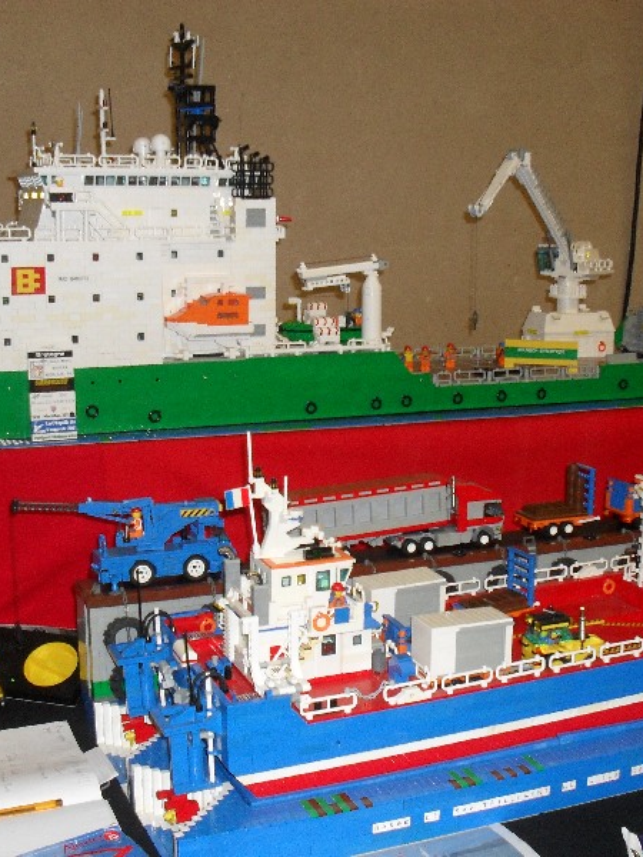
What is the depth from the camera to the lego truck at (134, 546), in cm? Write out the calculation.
Edge pixels: (12, 513), (222, 513)
Real span parallel to the image plane ~ 24.4 cm
Span in pixels = 222 - 12 = 210 px
Focal length ~ 1150 px
Depth = focal length * real span / span in pixels = 1150 * 24.4 / 210 = 133.6 cm
